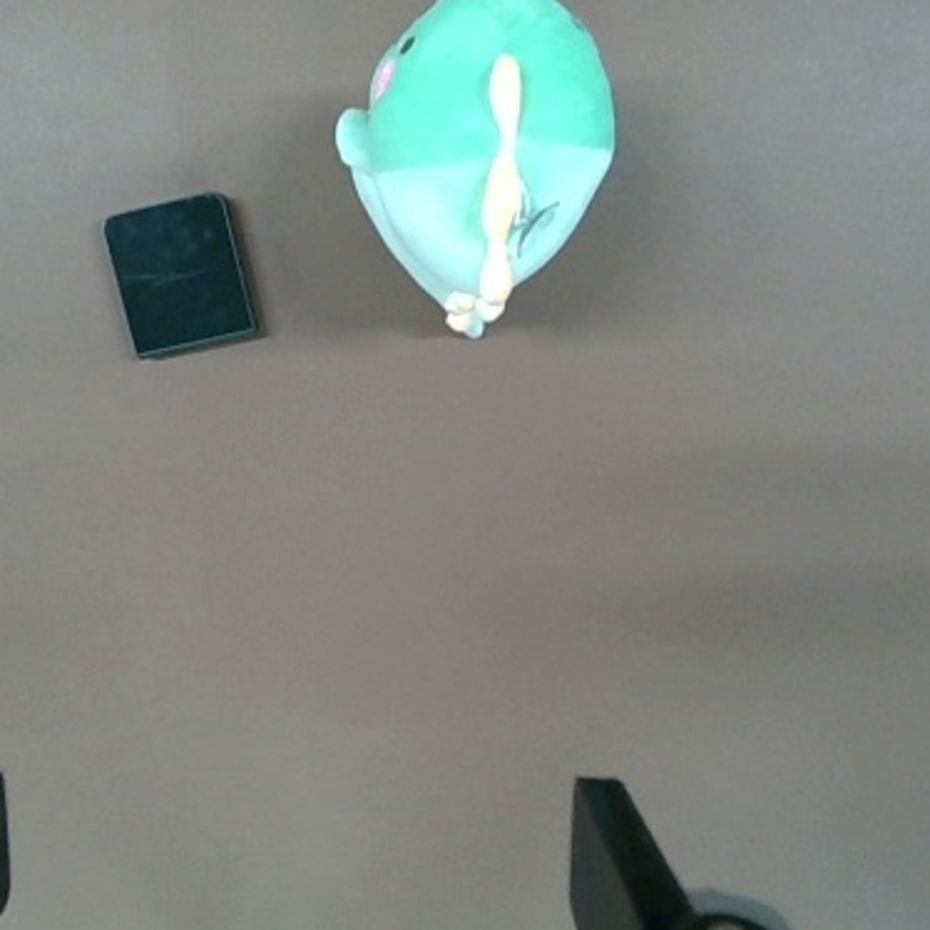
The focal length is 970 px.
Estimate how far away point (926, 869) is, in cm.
62.9
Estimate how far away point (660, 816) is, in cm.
62.8
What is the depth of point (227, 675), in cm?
61.7
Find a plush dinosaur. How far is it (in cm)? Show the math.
Position in the image: (481, 147)
Edge pixels: (383, 54), (573, 226)
Size in the image = sqrt((573 - 383)^2 + (226 - 54)^2) = 256 px
Actual size ≈ 10.7 cm
Depth = focal length * actual size / size in the image = 970 * 10.7 / 256 = 40.5 cm
